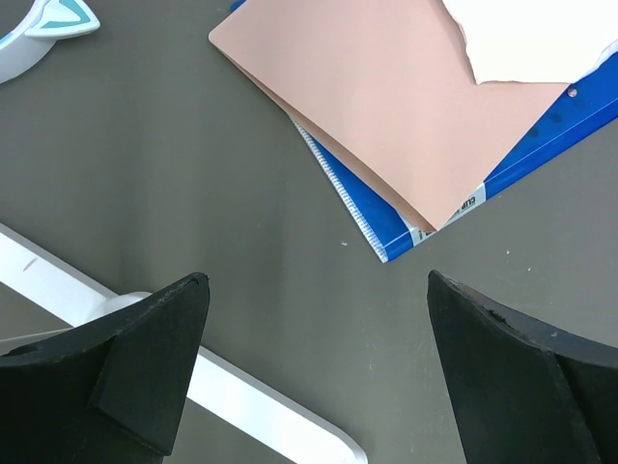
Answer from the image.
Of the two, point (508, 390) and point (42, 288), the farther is point (42, 288).
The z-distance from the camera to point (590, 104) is 30.4cm.
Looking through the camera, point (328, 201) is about 29.9cm away.
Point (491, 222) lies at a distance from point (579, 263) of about 7.8cm.
